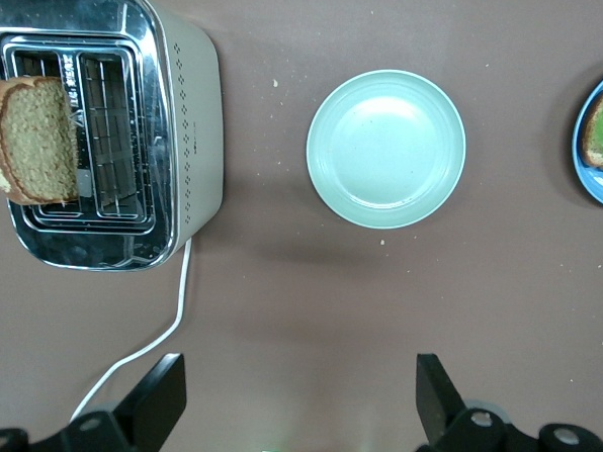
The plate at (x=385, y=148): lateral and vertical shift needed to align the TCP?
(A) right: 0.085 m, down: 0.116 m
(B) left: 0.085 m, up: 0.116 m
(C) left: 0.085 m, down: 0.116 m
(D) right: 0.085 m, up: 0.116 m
D
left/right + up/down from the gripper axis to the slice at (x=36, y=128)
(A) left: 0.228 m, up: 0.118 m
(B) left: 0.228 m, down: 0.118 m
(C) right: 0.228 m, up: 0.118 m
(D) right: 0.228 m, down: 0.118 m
A
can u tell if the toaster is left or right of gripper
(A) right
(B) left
B
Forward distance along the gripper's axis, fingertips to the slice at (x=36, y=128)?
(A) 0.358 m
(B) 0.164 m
B
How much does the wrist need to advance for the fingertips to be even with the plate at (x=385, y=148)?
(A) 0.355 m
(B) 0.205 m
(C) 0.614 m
A
